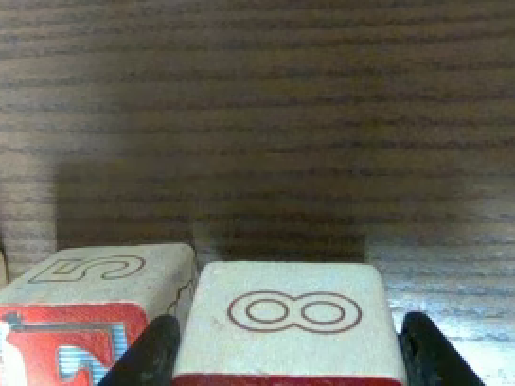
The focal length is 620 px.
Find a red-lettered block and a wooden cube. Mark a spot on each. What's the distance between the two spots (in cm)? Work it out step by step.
Red-lettered block: pixel (63, 322), depth: about 9.7 cm
Wooden cube: pixel (290, 369), depth: about 7.5 cm
Difference across the image: about 3.6 cm
Depth difference = 9.7 - 7.5 = 2.2 cm
Straight-line distance = sqrt(difference across the image^2 + depth difference^2) = sqrt(3.6^2 + 2.2^2) = 4.2 cm
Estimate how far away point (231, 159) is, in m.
0.120
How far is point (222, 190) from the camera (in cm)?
12.1
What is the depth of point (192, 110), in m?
0.120
